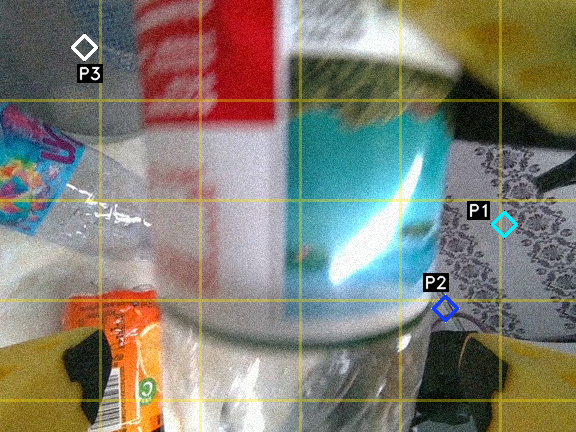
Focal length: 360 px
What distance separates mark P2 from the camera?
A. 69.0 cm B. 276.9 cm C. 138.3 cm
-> A.
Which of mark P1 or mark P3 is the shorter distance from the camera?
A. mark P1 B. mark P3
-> B.
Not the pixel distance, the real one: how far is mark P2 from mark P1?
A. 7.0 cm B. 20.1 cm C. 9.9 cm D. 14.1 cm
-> B.
